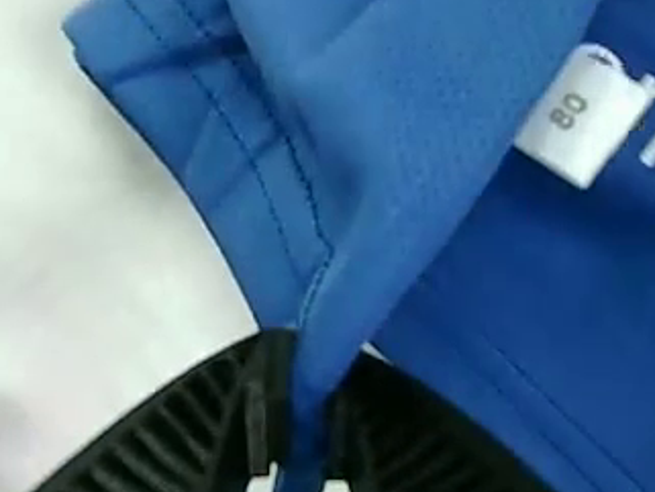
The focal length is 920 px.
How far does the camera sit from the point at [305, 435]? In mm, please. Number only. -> 127
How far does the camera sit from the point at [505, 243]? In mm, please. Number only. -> 196
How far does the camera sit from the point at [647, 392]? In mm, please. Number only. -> 198
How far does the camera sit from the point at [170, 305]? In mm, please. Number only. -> 219
